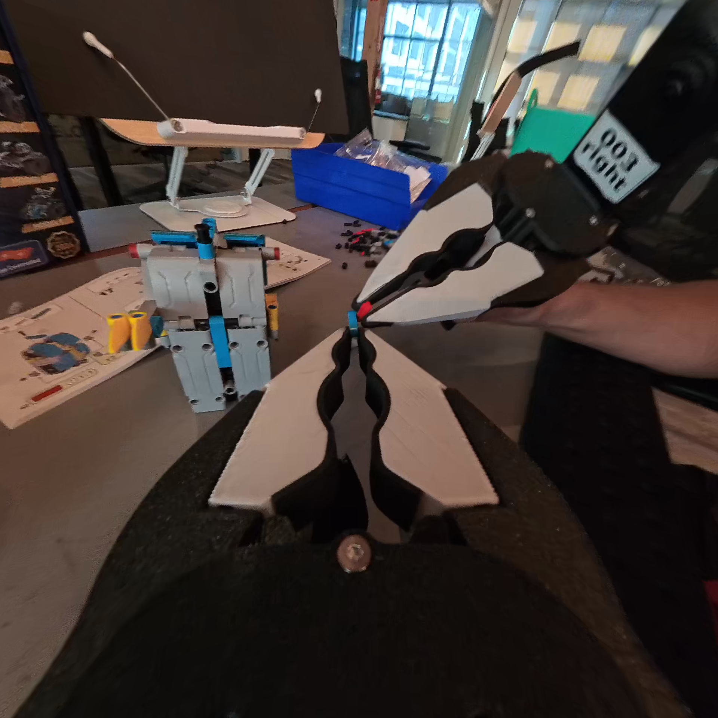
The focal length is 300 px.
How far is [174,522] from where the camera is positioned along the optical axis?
2.35 inches

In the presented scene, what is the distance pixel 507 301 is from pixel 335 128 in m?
0.551

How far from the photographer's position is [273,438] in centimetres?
7.8

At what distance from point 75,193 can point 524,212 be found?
6.921ft

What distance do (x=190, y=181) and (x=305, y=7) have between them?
2640 millimetres

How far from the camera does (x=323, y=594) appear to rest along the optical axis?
0.047 metres

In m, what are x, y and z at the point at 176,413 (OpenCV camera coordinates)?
(-0.131, 0.039, 0.217)

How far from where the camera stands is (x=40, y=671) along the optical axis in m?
0.119

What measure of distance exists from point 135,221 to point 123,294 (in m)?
0.256

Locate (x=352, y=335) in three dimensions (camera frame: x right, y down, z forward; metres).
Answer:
(-0.003, -0.011, 0.139)

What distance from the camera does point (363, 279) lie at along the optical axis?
424 millimetres

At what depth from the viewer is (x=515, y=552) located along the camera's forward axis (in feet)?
0.182

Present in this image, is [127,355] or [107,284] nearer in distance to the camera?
[127,355]

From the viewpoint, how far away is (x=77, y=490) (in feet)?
0.556

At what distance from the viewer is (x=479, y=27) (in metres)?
4.886

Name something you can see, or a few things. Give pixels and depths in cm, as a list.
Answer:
- blue bin (349,186): 60.0 cm
- red pin (364,310): 14.4 cm
- grey table (97,446): 19.0 cm
- grey-and-blue brick model (209,310): 18.0 cm

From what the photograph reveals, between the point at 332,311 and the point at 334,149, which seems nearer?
the point at 332,311

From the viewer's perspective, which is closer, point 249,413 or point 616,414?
point 249,413
